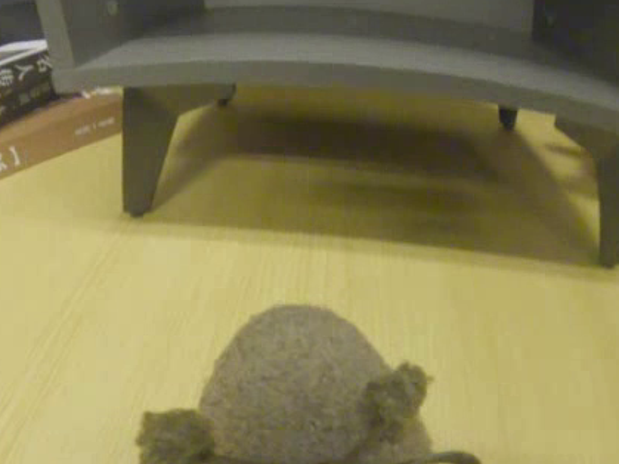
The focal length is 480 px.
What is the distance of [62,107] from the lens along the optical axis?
43.2 centimetres

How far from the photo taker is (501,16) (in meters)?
0.428

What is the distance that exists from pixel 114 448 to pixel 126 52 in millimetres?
263

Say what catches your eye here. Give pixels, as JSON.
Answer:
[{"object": "brown fuzzy slipper", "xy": [315, 463]}]

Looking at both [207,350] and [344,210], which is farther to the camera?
[344,210]

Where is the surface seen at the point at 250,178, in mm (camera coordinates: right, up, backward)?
(-46, 51, -384)

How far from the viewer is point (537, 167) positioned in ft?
1.474

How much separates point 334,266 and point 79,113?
0.321m

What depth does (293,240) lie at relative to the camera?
0.313 m

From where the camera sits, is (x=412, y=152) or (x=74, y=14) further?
(x=412, y=152)

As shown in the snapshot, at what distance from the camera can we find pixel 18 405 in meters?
0.174

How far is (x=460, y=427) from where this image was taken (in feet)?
0.611

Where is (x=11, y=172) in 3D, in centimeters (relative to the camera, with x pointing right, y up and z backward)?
(-28.5, 7.9, -40.0)

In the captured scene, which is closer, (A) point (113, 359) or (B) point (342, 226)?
(A) point (113, 359)

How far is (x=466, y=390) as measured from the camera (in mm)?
206

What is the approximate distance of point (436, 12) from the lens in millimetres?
440

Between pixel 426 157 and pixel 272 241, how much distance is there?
0.676 feet

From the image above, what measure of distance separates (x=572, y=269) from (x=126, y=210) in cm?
32.8
